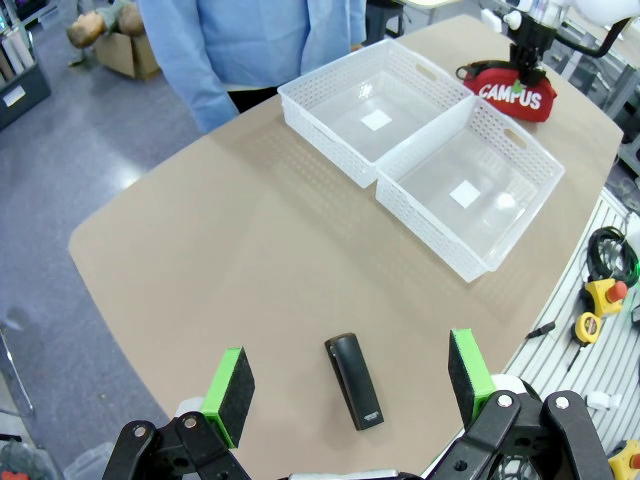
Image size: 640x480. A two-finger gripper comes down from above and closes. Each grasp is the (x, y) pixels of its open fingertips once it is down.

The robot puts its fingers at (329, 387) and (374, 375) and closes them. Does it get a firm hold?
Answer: Yes

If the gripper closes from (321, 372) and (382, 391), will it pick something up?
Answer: Yes

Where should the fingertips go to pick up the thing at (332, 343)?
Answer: [[332, 387], [372, 373]]

